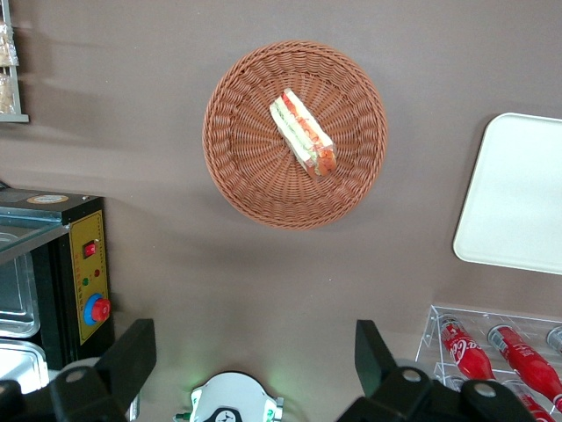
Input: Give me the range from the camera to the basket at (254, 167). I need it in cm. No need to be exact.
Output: 60
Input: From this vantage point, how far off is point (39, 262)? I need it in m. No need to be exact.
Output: 0.53
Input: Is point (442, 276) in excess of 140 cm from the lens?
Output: No
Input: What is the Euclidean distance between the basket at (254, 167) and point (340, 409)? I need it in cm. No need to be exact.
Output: 56
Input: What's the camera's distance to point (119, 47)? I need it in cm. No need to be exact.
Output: 57
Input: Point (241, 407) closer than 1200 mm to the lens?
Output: Yes
